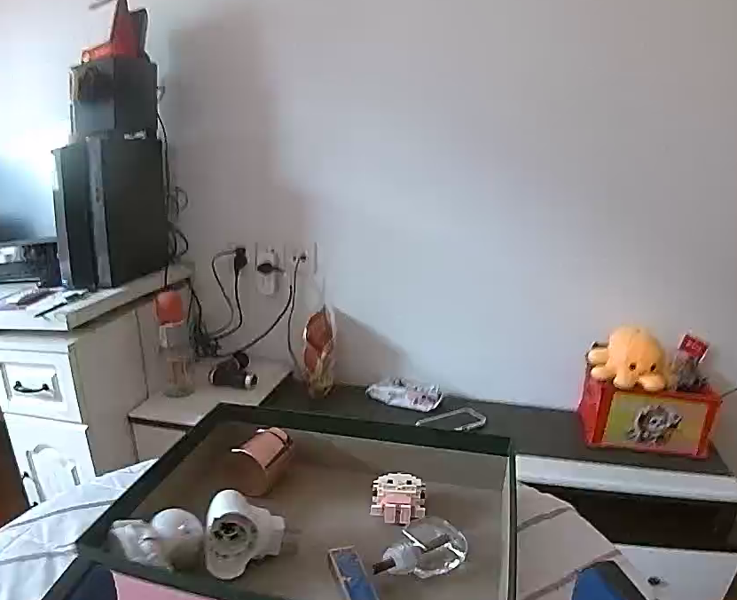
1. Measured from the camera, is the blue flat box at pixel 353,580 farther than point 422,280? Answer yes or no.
No
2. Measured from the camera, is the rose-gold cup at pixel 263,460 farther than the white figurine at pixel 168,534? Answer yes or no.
Yes
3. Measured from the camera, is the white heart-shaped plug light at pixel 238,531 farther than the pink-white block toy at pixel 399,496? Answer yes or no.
No
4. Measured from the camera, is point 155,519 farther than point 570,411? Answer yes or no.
No
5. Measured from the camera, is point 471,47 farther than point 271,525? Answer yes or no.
Yes
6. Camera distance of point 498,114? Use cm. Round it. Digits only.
125
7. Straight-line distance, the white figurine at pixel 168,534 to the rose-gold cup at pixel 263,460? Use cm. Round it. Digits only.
12
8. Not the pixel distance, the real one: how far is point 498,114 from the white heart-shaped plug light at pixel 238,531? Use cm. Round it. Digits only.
117
